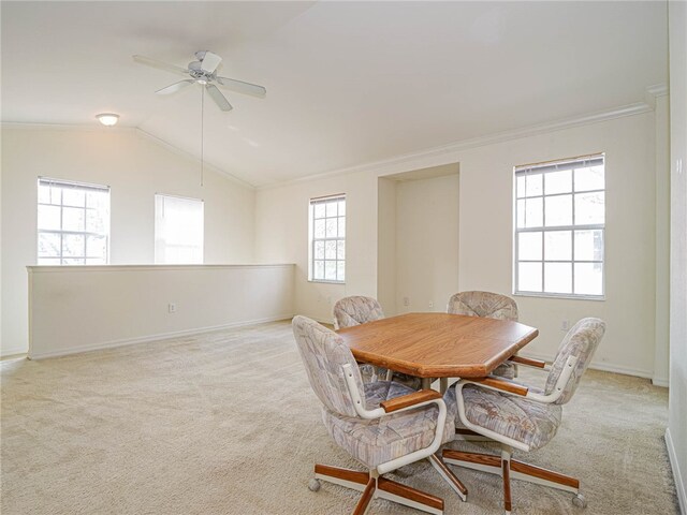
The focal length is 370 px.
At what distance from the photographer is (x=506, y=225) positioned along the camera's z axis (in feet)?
13.9

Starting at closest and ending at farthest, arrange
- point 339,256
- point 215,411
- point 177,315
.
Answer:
point 215,411
point 177,315
point 339,256

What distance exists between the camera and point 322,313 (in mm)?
6277

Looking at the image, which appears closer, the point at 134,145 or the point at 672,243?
the point at 672,243

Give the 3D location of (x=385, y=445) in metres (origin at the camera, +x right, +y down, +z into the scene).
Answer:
(0.16, 0.72, 1.41)

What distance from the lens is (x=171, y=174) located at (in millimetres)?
6223

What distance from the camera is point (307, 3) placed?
286 centimetres

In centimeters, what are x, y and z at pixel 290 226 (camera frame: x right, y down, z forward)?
(-98, -56, 680)

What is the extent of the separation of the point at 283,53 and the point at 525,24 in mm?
2067

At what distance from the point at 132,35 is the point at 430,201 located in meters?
3.98

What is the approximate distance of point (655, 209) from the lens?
3.35m

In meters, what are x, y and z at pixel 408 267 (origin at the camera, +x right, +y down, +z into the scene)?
(1.00, 0.16, 5.70)

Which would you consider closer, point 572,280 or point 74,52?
point 74,52

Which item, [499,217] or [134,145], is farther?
[134,145]

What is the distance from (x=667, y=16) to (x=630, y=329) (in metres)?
2.59

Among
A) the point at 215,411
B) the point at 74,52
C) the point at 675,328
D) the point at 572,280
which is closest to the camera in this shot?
the point at 675,328

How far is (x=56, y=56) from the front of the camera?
10.6 feet

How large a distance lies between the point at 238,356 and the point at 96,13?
10.8 feet

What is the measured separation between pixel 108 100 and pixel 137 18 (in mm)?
1968

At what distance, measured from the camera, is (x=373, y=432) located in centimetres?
145

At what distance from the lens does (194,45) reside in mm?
3367

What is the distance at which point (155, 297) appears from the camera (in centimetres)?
485

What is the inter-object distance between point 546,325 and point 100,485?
4042mm
